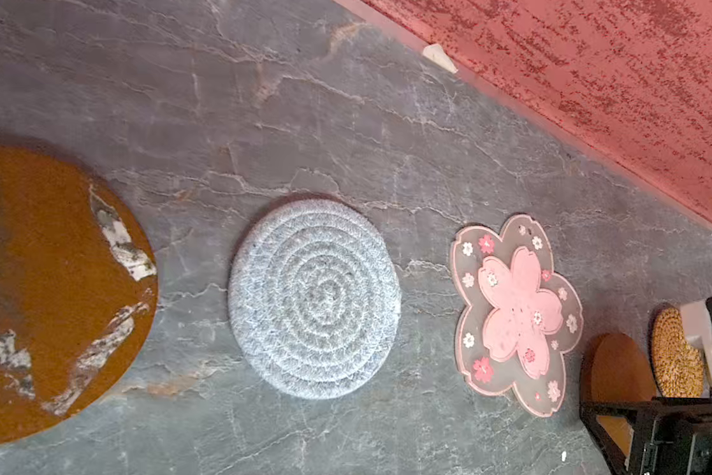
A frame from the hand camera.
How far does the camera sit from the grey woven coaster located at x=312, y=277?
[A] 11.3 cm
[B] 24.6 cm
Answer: [B] 24.6 cm
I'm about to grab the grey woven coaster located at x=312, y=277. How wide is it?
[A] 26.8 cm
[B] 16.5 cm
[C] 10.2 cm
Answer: [C] 10.2 cm
